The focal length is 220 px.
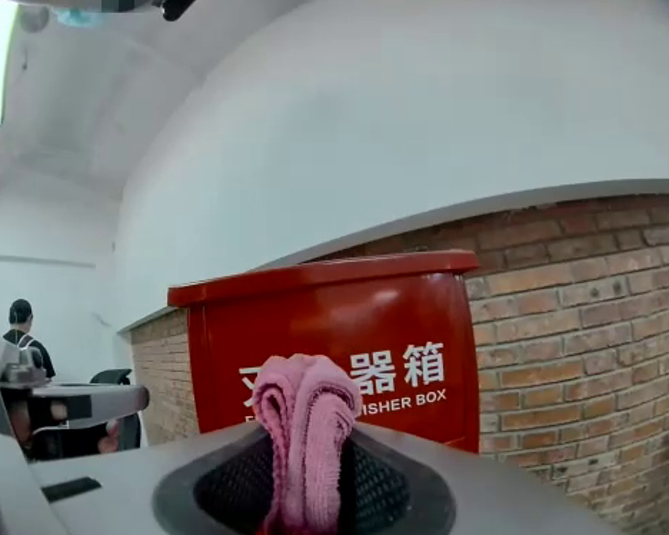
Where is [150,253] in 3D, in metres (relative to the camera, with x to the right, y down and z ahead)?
(-1.157, -0.140, 1.119)

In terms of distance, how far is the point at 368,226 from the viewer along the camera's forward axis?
523 mm

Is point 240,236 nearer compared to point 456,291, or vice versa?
point 456,291

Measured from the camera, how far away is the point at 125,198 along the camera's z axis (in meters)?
1.780

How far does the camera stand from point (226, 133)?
90.2 centimetres

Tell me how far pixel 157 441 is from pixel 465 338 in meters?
2.343

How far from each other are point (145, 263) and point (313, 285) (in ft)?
5.074

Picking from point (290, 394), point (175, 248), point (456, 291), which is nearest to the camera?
point (290, 394)

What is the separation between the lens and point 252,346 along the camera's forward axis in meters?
0.200

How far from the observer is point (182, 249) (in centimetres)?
91.2

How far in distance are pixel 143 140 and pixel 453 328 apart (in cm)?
260.0

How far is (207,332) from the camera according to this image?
201mm

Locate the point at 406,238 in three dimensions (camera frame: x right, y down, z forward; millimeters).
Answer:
(204, -86, 617)

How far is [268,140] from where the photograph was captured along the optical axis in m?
0.747

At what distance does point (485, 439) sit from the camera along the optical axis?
39.9cm

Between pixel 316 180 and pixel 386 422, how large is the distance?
0.597m

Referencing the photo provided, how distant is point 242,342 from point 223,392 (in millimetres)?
59

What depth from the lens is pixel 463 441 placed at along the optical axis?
188 millimetres

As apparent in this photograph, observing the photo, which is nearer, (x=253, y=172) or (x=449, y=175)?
(x=449, y=175)

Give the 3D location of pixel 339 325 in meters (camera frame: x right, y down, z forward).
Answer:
(0.006, 0.058, 0.213)

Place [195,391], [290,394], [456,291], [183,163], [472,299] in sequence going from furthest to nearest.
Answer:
[183,163] > [472,299] > [456,291] > [195,391] > [290,394]

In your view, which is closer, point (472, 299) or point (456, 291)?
point (456, 291)

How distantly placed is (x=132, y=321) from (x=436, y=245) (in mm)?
1953
